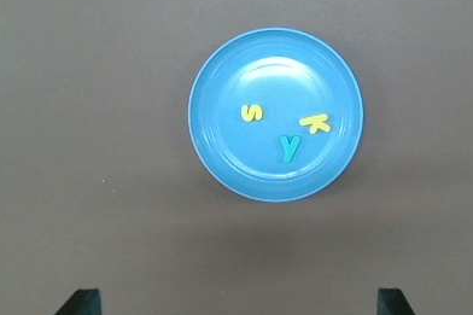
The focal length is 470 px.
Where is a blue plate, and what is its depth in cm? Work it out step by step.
Pixel: (275, 105)
Edge pixels: (188, 114), (362, 114)
Span in pixels = 362 - 188 = 174 px
True span: about 19.6 cm
Depth = focal length * true span / span in pixels = 470 * 19.6 / 174 = 52.9 cm
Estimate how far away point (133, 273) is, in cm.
57.8
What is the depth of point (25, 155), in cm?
56.9
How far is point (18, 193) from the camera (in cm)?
57.4
